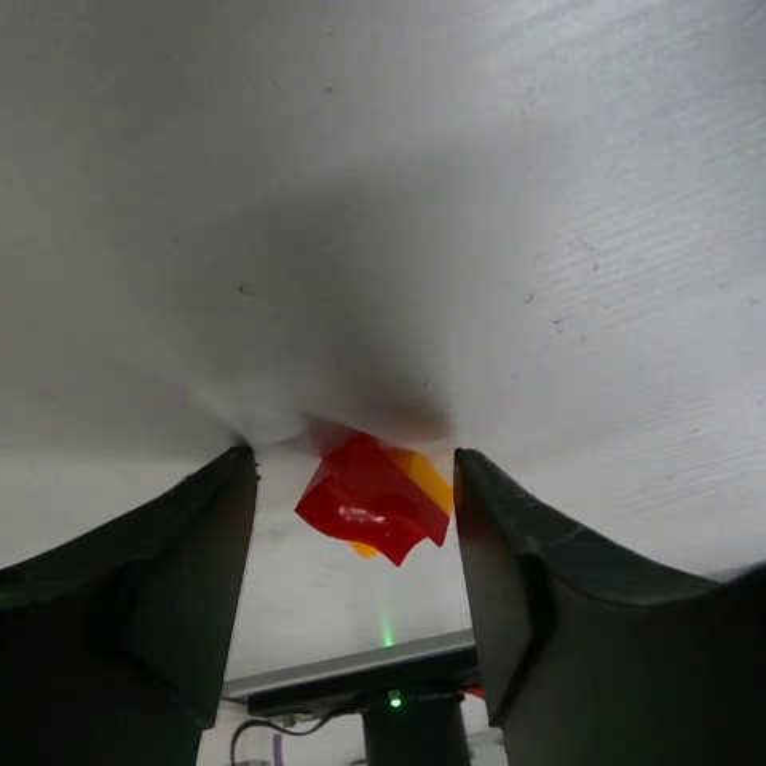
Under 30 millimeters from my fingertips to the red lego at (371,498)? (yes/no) Yes
